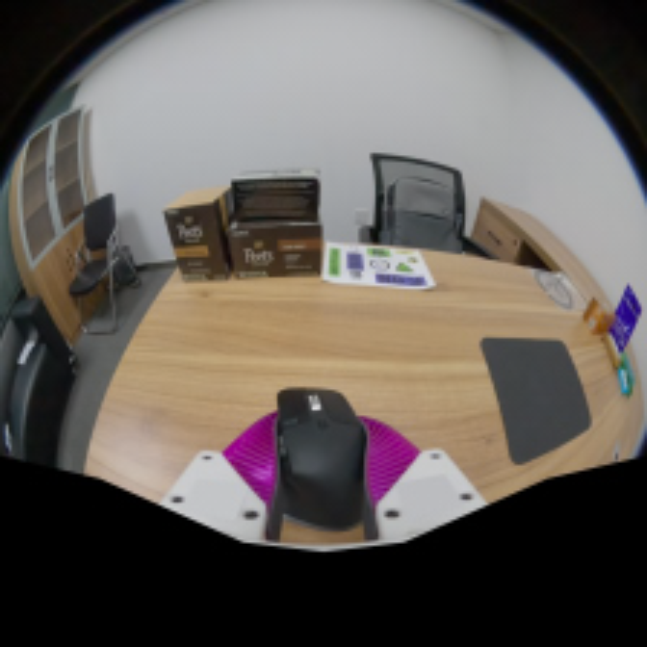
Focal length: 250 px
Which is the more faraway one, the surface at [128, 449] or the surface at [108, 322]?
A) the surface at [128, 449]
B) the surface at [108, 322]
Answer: B)
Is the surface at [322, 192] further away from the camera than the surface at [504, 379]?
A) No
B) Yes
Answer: B)
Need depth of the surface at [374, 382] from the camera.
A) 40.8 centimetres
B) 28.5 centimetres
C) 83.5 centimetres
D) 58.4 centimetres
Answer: B)
